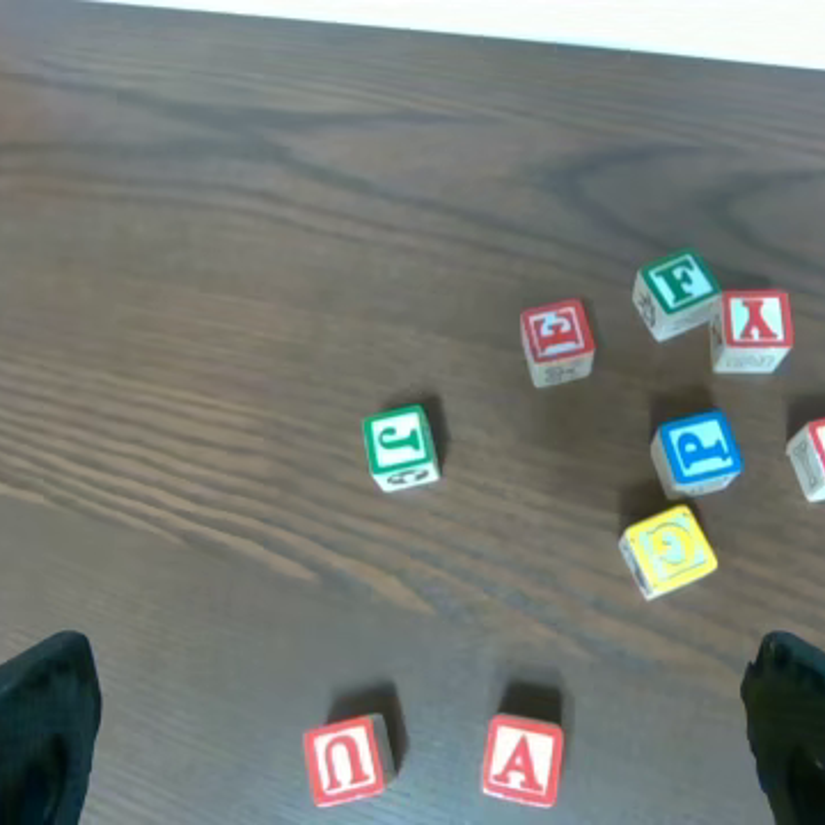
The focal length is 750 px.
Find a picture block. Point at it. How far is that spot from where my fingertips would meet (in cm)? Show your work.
Where the fingertips would meet: pixel (408, 676), depth ≈ 9.5 cm
Picture block: pixel (555, 324), depth ≈ 36.5 cm
Forward = object depth − fingertip depth = 36.5 − 9.5 = 27.0 cm
Right of the fingertips ≈ 6.9 cm
Down from the fingertips ≈ -7.7 cm
Total distance = √(forward² + right² + down²) = √(27.0² + 6.9² + (-7.7)²) = 28.9 cm
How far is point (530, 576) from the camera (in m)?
0.356
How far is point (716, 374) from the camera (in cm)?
37.5
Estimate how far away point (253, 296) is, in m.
0.434
